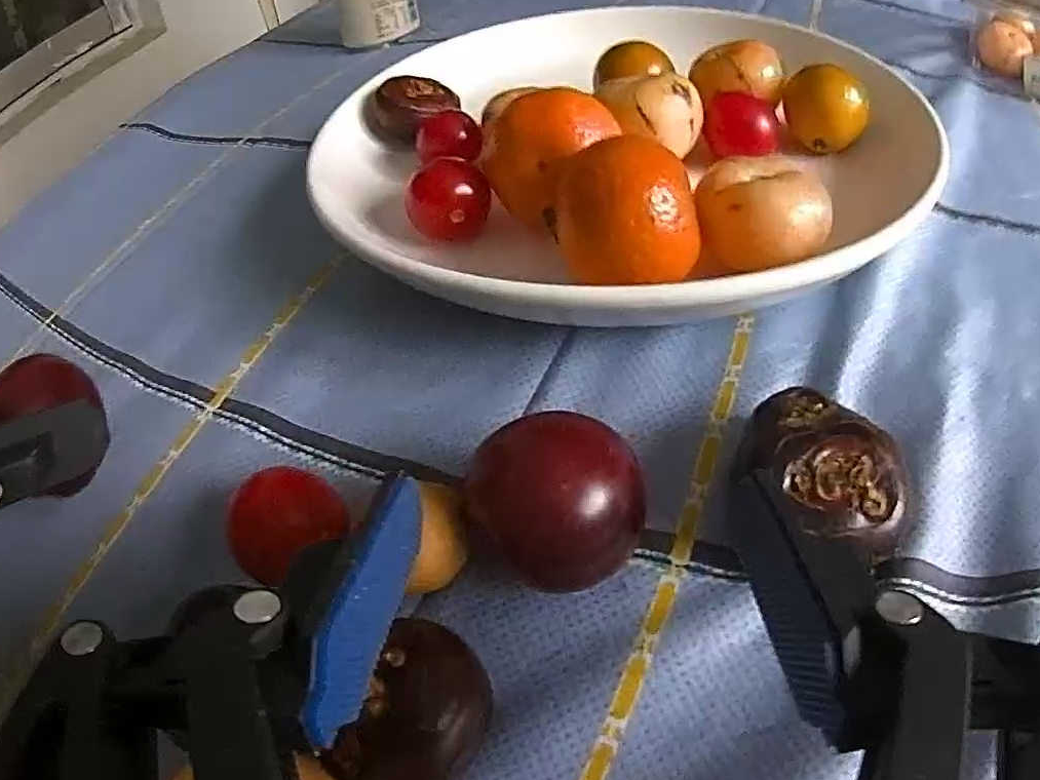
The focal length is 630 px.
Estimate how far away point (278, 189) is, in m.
0.29
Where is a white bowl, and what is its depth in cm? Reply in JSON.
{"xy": [884, 181], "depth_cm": 21.1}
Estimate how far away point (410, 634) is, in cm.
11.4
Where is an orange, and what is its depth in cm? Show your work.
Location: (627, 227)
Edge pixels: (554, 214), (694, 206)
Apparent size = sqrt((694 - 554)**2 + (214 - 206)**2) = 140 px
Physical size ~ 3.8 cm
Distance from the camera = focal length * physical size / apparent size = 630 * 3.8 / 140 = 17.1 cm
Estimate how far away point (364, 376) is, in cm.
19.4
